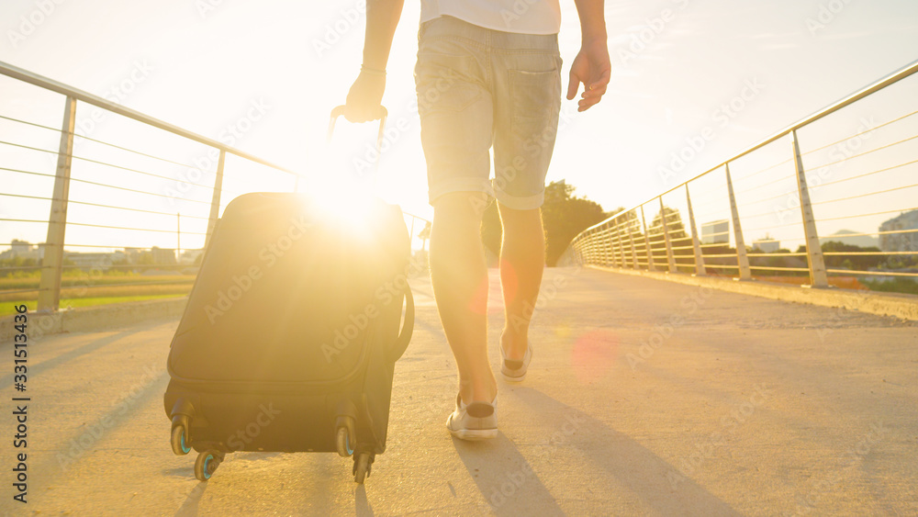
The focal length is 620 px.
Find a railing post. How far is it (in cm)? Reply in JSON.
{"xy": [58, 216], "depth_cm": 294.0}
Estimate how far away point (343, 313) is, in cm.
118.8
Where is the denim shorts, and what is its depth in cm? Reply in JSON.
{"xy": [486, 110], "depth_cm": 152.0}
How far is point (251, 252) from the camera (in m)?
1.250
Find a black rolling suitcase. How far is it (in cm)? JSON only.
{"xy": [291, 333], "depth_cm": 115.5}
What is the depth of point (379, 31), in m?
1.534
